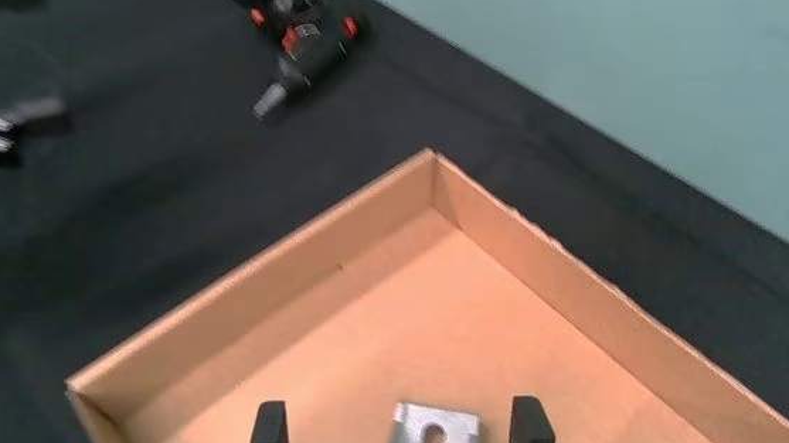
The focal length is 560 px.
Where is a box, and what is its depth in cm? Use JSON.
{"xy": [419, 292], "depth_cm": 28.5}
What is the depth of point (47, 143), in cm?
37.3
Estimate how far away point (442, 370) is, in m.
0.258
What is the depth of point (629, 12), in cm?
58.0
